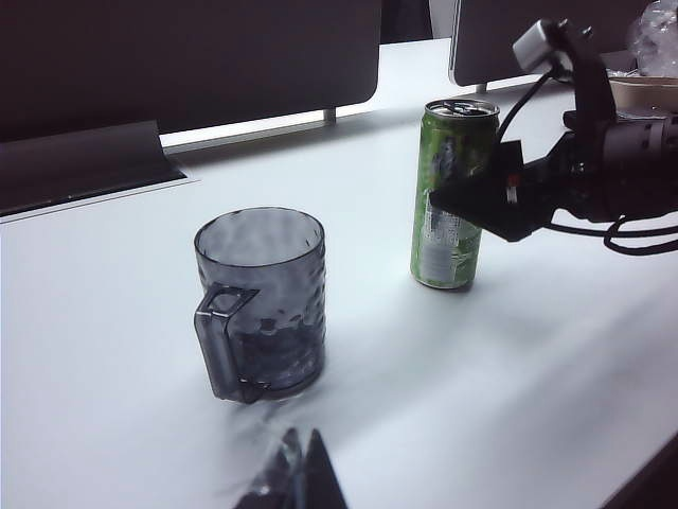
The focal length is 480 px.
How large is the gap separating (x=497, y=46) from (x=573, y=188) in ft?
2.764

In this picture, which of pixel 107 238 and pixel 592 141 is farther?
pixel 107 238

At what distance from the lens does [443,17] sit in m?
1.058

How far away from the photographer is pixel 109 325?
363mm

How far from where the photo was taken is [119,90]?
631mm

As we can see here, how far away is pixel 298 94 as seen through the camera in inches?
30.87

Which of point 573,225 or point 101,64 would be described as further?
point 101,64

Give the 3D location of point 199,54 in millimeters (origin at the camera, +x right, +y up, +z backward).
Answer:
(-204, 277, -666)

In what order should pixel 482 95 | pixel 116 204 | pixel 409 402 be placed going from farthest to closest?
pixel 482 95 > pixel 116 204 > pixel 409 402

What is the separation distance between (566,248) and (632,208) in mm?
184

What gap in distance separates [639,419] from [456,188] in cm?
17.8

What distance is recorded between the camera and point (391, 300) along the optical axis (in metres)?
0.388

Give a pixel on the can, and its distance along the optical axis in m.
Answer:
(446,252), 0.380 m

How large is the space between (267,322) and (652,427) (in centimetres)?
22.9

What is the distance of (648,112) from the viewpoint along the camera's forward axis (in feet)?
2.666

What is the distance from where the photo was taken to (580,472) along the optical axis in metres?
0.254

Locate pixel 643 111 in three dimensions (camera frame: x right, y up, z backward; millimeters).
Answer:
(501, 244, -819)

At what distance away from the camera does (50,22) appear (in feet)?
1.823

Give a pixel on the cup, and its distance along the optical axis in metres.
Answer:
(260, 303), 0.256 metres
